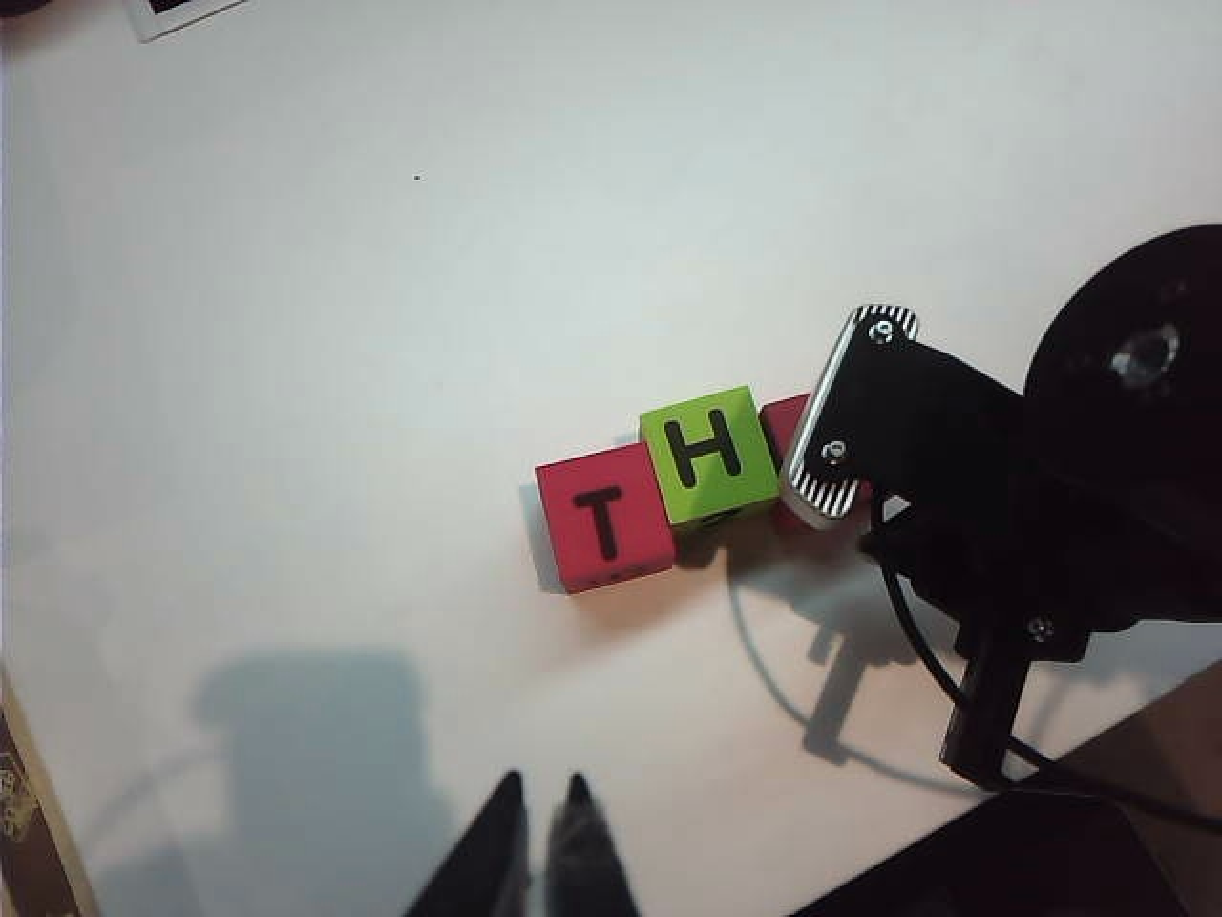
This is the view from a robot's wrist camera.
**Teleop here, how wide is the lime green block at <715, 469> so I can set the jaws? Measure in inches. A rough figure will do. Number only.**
2

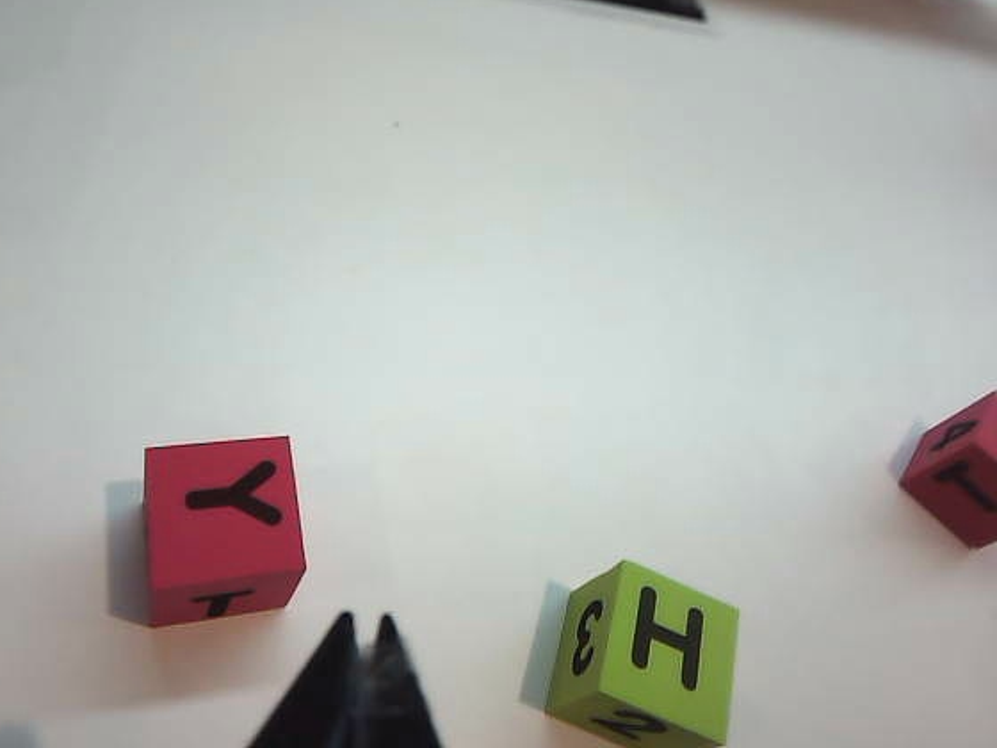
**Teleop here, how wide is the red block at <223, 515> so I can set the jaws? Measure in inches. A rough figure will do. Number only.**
2

